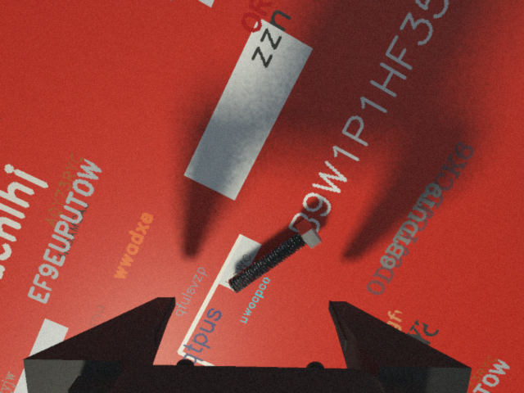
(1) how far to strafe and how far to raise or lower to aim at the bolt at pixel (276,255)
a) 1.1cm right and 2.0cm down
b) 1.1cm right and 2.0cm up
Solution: b)
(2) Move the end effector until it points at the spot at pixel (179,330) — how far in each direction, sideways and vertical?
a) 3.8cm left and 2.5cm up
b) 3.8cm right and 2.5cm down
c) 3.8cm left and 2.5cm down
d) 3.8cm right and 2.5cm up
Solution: c)
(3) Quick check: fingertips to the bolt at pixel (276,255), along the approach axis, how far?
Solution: 0.7cm
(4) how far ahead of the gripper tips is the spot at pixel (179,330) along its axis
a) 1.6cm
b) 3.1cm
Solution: a)
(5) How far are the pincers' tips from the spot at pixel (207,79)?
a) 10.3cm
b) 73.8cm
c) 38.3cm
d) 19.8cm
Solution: a)
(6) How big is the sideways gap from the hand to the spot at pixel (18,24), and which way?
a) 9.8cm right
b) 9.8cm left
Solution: b)
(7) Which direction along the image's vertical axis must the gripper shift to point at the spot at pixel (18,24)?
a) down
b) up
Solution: b)
